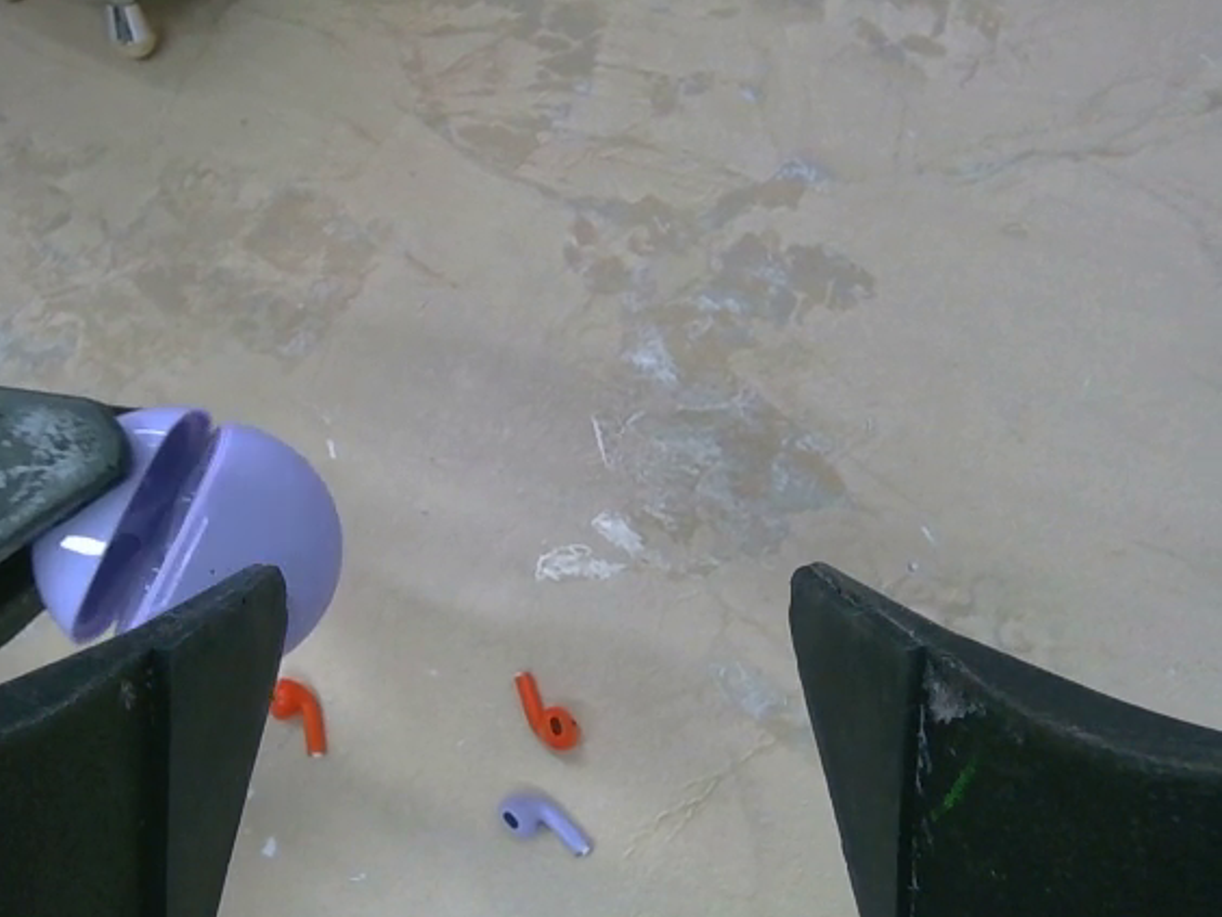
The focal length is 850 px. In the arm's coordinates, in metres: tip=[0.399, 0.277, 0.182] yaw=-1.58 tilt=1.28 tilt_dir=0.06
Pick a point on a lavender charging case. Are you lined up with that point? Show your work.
Lavender charging case: at (213, 501)
Where the gripper would land if lowered straight down: (654, 705)
Offset right in the image ≈ -0.055 m
Offset up in the image ≈ 0.013 m
Image right, in the arm's axes = (cos(yaw), sin(yaw)) = (cos(-1.58), sin(-1.58)) = (-0.009, -1.000)
Image up, in the arm's axes = (-sin(yaw), cos(yaw)) = (1.000, -0.009)
Move = offset right · image right + offset up · image up = -0.055 · (-0.009, -1.000) + 0.013 · (1.000, -0.009) = (0.013, 0.055) m
Target = tip + move = (0.399, 0.277) + (0.013, 0.055) = (0.412, 0.332) m
Distance to move = √(0.013² + 0.055²) = 0.057 m
Lined up (within 0.02 m)? 0.057 ≥ 0.02, so no
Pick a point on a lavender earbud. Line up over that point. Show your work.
Lavender earbud: at (525, 811)
Where the gripper would land if lowered straight down: (654, 705)
Offset right in the image ≈ -0.044 m
Offset up in the image ≈ -0.035 m
Image right, in the arm's axes = (cos(yaw), sin(yaw)) = (cos(-1.58), sin(-1.58)) = (-0.009, -1.000)
Image up, in the arm's axes = (-sin(yaw), cos(yaw)) = (1.000, -0.009)
Move = offset right · image right + offset up · image up = -0.044 · (-0.009, -1.000) + (-0.035) · (1.000, -0.009) = (-0.035, 0.044) m
Target = tip + move = (0.399, 0.277) + (-0.035, 0.044) = (0.364, 0.321) m
Distance to move = √((-0.035)² + 0.044²) = 0.056 m
Lined up before moving (within 0.02 m)? 0.056 ≥ 0.02, so no
